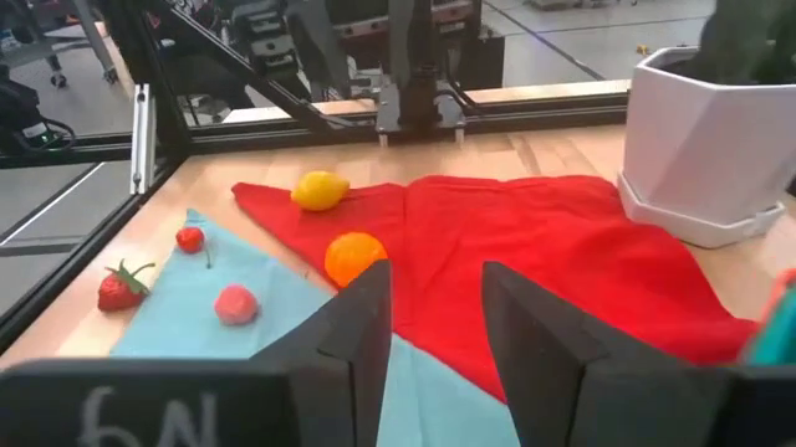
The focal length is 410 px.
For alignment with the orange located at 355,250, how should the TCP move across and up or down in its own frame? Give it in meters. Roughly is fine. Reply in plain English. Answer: Aligning the claw with the orange located at 355,250 in the gripper's own frame takes 0.05 meters to the left and 0.08 meters down.
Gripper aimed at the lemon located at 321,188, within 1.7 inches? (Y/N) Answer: N
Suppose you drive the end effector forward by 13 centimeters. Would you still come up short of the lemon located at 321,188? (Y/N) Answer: Y
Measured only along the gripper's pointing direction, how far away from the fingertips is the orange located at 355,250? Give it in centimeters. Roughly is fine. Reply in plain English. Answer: Moving straight along its axis, the tool tip reaches the level of the orange located at 355,250 after 21 centimeters.
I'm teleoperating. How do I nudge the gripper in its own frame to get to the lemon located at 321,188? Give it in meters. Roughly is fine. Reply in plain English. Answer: The fingertips will meet the lemon located at 321,188 after a gripper-frame move of 0.09 meters to the left, 0.06 meters down and 0.31 meters forward.
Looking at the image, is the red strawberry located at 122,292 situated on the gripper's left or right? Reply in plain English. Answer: Relative to the end effector, the red strawberry located at 122,292 falls on the left.
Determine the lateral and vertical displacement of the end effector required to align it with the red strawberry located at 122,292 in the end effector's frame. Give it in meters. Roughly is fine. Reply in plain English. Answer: Aligning the claw with the red strawberry located at 122,292 in the end effector's frame takes 0.24 meters to the left and 0.12 meters down.
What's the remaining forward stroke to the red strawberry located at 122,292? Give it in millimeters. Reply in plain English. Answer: The approach-axis offset between the TCP and the red strawberry located at 122,292 is 195 millimeters.
